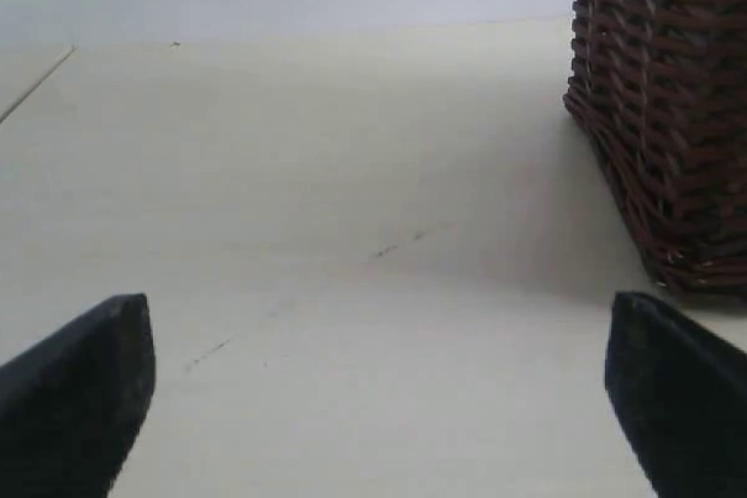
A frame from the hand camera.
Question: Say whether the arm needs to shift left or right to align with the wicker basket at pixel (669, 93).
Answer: Right!

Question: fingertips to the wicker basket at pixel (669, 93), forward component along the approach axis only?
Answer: I'd say 20.4 centimeters.

